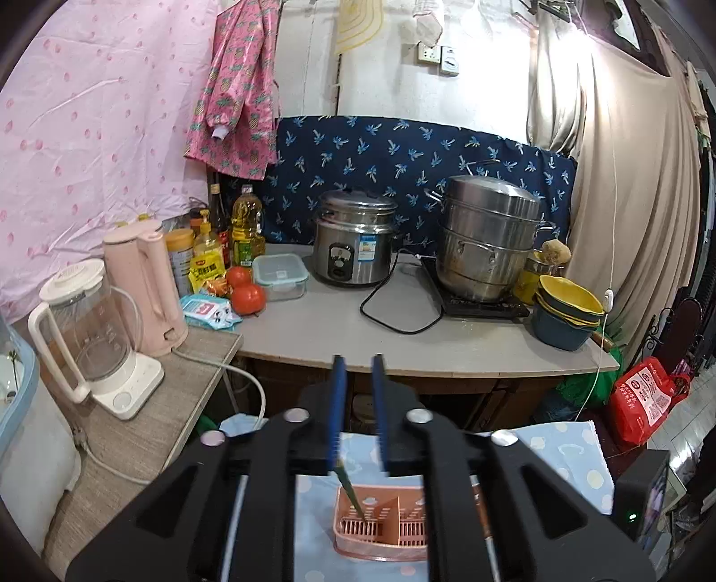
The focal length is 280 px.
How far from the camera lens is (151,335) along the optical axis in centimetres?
40.8

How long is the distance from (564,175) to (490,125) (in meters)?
0.368

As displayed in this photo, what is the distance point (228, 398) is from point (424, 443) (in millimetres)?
662

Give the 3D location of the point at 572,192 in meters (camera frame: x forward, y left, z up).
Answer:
(0.769, -0.820, 0.374)

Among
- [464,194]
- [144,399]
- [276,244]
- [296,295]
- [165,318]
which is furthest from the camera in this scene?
[276,244]

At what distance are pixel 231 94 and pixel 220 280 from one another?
567 millimetres

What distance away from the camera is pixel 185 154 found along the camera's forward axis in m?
0.625

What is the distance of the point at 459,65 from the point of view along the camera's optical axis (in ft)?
2.531

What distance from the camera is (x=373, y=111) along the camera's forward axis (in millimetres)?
902

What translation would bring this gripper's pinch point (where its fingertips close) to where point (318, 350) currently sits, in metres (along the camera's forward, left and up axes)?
(0.433, 0.084, -0.091)

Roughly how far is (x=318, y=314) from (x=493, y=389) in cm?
58.6

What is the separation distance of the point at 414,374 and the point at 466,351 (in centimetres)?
15.1

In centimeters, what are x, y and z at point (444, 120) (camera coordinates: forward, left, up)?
(90.0, -33.8, 67.2)

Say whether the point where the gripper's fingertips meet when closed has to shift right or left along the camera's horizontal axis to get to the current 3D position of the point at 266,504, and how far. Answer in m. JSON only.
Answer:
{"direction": "left", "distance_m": 0.018}

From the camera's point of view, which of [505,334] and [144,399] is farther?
[505,334]

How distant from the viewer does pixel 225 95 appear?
0.598 meters

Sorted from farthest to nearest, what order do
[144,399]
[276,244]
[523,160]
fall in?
1. [276,244]
2. [523,160]
3. [144,399]

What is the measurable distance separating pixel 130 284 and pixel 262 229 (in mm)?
780

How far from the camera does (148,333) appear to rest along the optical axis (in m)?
0.403

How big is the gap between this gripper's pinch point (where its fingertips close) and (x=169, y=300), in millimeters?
403

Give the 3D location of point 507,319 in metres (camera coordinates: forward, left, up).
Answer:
(0.734, -0.445, -0.086)

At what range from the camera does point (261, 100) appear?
2.285 ft

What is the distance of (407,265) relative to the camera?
1.022m

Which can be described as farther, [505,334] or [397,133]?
[397,133]

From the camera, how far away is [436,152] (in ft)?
2.821

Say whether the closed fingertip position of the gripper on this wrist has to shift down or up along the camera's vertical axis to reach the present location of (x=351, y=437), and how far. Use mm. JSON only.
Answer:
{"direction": "down", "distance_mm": 211}

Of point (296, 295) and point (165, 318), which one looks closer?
point (165, 318)
